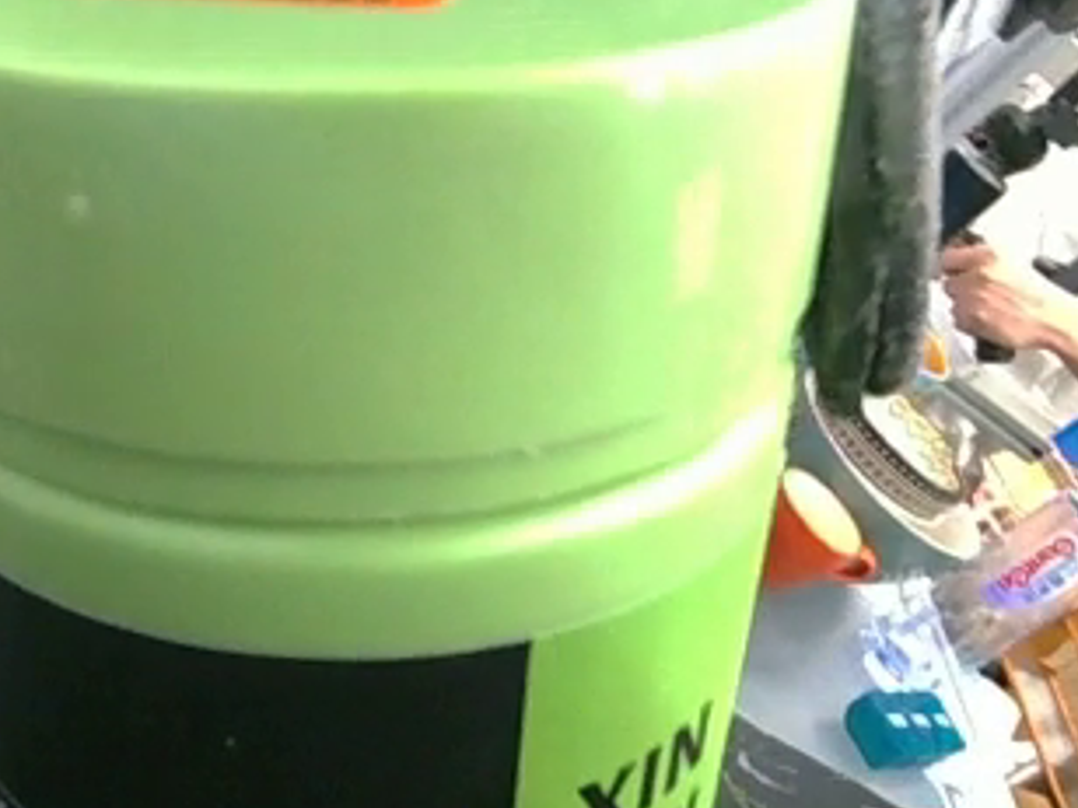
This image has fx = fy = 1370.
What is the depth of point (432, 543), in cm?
6.0
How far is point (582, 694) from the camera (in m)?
0.07
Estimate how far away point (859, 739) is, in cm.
75.9
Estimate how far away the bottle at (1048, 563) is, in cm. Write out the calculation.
Physical span ≈ 5.8 cm
Endpoints: (1020, 519), (1076, 608)
Apparent span = √((1076 - 1020)² + (608 - 519)²) = 105 px
Depth = focal length · physical span / apparent span = 1370 · 5.8 / 105 = 75.7 cm
